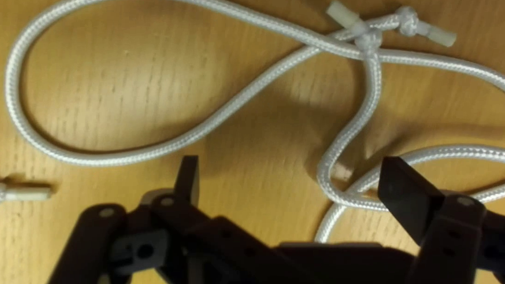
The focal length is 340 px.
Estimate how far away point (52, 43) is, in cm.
15.6
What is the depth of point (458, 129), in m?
0.171
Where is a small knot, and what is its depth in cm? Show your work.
Location: (407, 14)
Edges: (405, 6), (410, 36)
Size in the image = sqrt((410 - 405)**2 + (36 - 6)**2) = 30 px
Actual size ~ 1.4 cm
Distance from the camera = focal length * actual size / size in the image = 340 * 1.4 / 30 = 15.9 cm
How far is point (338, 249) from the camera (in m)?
0.094
